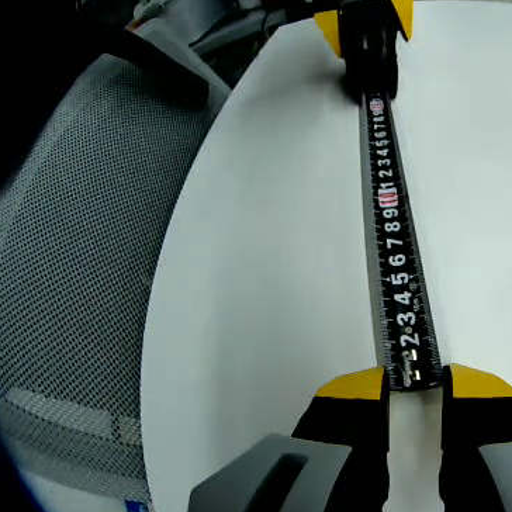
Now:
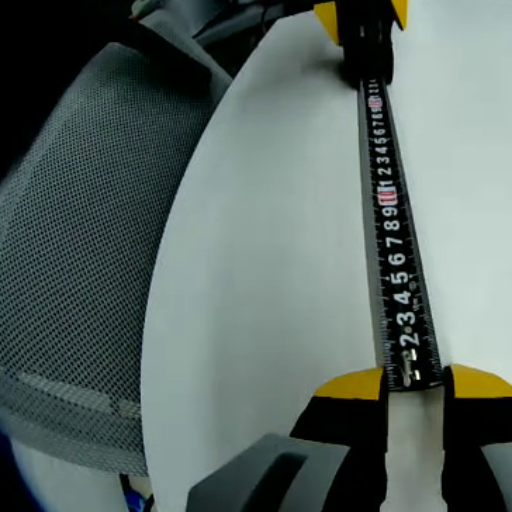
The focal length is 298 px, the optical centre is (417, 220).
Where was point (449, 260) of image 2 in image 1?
[455, 287]
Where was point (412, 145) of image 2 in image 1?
[417, 162]
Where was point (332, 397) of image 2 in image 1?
on the gripper
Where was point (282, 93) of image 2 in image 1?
[282, 104]
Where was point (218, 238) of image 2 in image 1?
[217, 257]
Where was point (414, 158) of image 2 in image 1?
[419, 176]
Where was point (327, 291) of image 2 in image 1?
[329, 318]
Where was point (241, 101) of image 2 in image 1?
[241, 112]
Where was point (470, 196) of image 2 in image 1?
[477, 217]
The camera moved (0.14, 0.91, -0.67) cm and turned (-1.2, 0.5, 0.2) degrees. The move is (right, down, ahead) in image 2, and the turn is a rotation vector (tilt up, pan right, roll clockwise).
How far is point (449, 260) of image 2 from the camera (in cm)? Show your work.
Match in image 1: (455, 287)
Lens distortion: small
With the camera's turn undone = (455, 287) rotated by (1.2, -0.5, -0.2) degrees = (452, 280)
Parallax in y = 280 - 260 = 20 px
Pixels from centre = 280 - 220 = 60 px
Depth = (focal length * move down - pixels from centre * move ahead) / parallax = (298 * 0.91 - 60 * (-0.67)) / 20 = (271.18 - (-40.2)) / 20 = 311.38 / 20 = 15.6 cm
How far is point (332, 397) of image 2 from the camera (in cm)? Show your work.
Match in image 1: it moves with the camera, so can't triangulate
Estimated depth: about 7.4 cm
